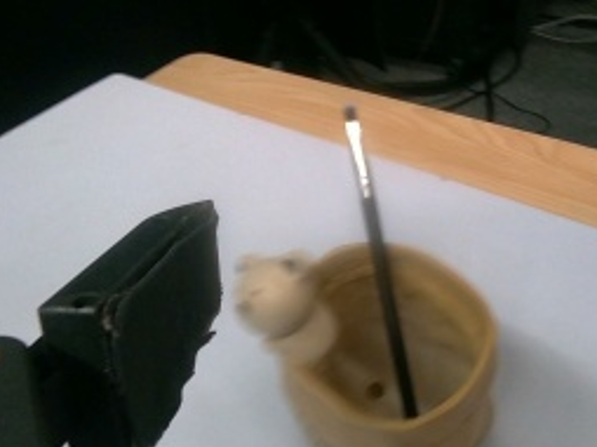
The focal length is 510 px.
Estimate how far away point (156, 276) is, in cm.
7.2
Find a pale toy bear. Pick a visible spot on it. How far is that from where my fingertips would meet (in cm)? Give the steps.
Where the fingertips would meet: at (412, 246), depth ≈ 11.2 cm
Pale toy bear: at (280, 311), depth ≈ 15.6 cm
Ahead = object depth − fingertip depth = 15.6 − 11.2 = 4.4 cm
Right of the fingertips ≈ -3.7 cm
Down from the fingertips ≈ 2.3 cm
Straight-line distance = √(ahead² + right² + down²) = √(4.4² + (-3.7)² + 2.3²) = 6.2 cm
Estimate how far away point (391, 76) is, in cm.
167.0
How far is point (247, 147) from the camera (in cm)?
39.8
